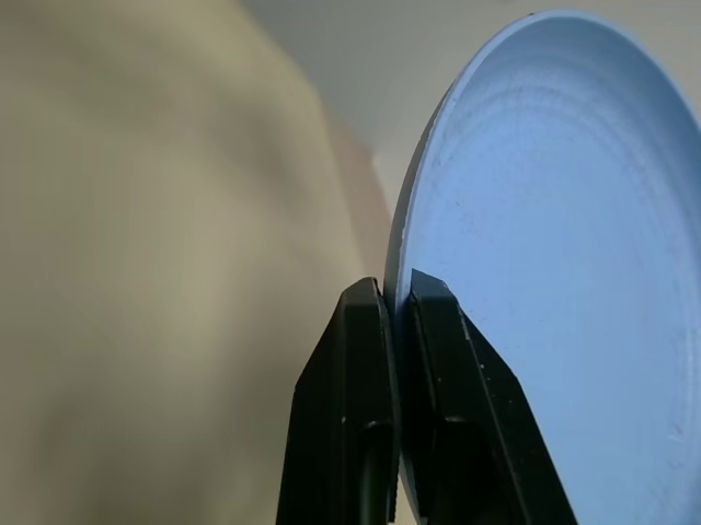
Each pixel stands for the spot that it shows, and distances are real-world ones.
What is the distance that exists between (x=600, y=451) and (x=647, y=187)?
106mm

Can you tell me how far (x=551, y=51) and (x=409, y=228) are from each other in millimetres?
98

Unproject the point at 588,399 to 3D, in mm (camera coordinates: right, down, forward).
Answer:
(82, 46, 143)

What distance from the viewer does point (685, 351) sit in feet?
0.570

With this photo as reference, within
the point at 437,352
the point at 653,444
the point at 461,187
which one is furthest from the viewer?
the point at 653,444

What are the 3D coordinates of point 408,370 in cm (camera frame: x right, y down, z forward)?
(1.1, 1.8, 7.3)

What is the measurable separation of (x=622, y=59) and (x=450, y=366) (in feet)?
0.481

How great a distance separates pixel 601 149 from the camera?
16.1 centimetres

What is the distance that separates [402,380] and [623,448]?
12.2 cm

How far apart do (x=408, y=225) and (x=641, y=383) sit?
13.5 cm

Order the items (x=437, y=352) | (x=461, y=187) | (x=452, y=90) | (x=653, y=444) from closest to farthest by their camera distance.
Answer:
(x=437, y=352) → (x=452, y=90) → (x=461, y=187) → (x=653, y=444)

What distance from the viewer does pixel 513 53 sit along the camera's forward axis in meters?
0.127

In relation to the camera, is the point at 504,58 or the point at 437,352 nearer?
the point at 437,352

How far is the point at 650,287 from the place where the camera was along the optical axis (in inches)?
6.71

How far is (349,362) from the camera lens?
0.216ft

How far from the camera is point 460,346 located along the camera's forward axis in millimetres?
69

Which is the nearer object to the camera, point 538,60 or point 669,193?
point 538,60

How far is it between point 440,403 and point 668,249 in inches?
6.69

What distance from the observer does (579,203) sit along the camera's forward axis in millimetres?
154

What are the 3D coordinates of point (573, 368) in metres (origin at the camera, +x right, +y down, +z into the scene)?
(0.075, 0.035, 0.141)

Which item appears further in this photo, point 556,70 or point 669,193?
point 669,193

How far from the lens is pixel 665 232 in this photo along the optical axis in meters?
0.178

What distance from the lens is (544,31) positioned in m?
0.129
